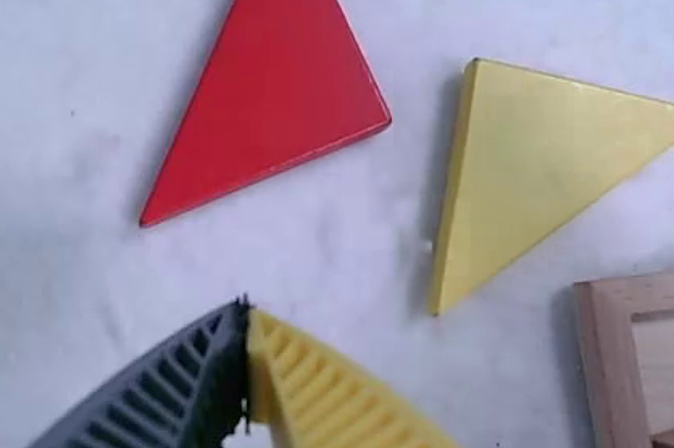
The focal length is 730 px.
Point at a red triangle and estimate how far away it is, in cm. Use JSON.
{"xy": [276, 71], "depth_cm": 17.8}
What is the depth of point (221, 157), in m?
0.17
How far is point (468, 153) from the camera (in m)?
0.18
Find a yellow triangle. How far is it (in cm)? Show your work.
Position in the image: (524, 157)
Edges: (464, 67), (573, 218)
Size in pixels = √((573 − 464)² + (218 − 67)²) = 186 px
Physical size ≈ 4.6 cm
Distance from the camera = focal length × physical size / size in pixels = 730 × 4.6 / 186 = 18.1 cm
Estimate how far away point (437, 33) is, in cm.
19.4
